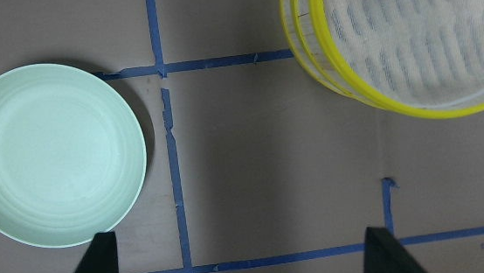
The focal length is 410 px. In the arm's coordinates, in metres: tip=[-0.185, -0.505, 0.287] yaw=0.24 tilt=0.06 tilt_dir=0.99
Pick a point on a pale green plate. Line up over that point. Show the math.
Pale green plate: pixel (51, 151)
Going straight down, the gripper lands at: (208, 127)
Gap right in the image ≈ -0.176 m
Gap up in the image ≈ -0.022 m
Image right, in the arm's axes = (cos(yaw), sin(yaw)) = (cos(0.24), sin(0.24)) = (0.971, 0.238)
Image up, in the arm's axes = (-sin(yaw), cos(yaw)) = (-0.238, 0.971)
Move = gap right · image right + gap up · image up = -0.176 · (0.971, 0.238) + (-0.022) · (-0.238, 0.971) = (-0.166, -0.063) m
Target = tip + move = (-0.185, -0.505) + (-0.166, -0.063) = (-0.351, -0.568) m
Distance to move = √((-0.166)² + (-0.063)²) = 0.178 m
Lined up before moving (within 0.02 m)? 0.178 ≥ 0.02, so no
